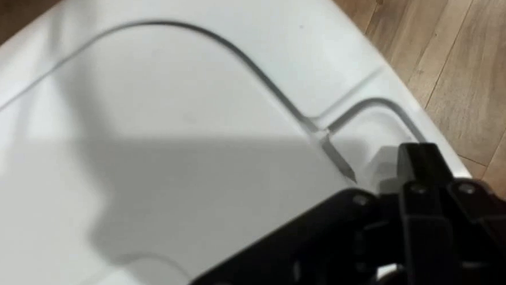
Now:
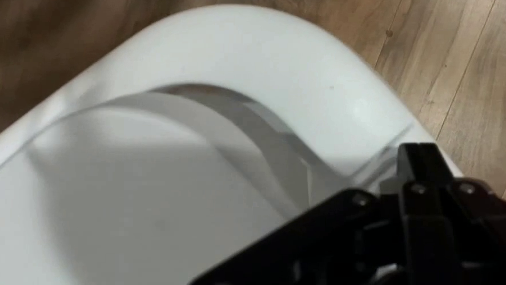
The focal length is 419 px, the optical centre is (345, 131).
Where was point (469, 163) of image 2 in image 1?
[457, 132]
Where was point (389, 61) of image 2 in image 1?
[379, 29]
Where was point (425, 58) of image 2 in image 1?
[415, 27]
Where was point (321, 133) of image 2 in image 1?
[291, 69]
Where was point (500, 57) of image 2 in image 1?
[490, 27]
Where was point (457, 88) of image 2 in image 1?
[446, 58]
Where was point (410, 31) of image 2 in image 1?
out of view
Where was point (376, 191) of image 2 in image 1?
moved
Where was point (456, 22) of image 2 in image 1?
out of view
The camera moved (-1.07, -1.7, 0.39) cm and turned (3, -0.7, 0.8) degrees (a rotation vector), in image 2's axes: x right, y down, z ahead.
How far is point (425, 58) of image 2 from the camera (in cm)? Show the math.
Same point in image 1: (415, 27)
Lens distortion: small
Without the rotation = (415, 27) rotated by (-3, 0.7, -0.8) degrees = (418, 49)
Disparity in y = 49 - 58 = -9 px, too small to triangulate
Depth: about 74.0 cm
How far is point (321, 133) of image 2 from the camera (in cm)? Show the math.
Same point in image 1: (291, 69)
Lens distortion: small
Without the rotation = (291, 69) rotated by (-3, 0.7, -0.8) degrees = (296, 92)
Disparity in y = 92 - 133 = -41 px
Pixels from centre = 92 - 131 = -39 px
Depth = (focal length * move down - pixels from centre * move ahead) / disparity = (419 * (-1.7) - (-39) * 0.39) / (-41) = (-712.3 - (-15.21)) / (-41) = -697.09 / (-41) = 17.0 cm
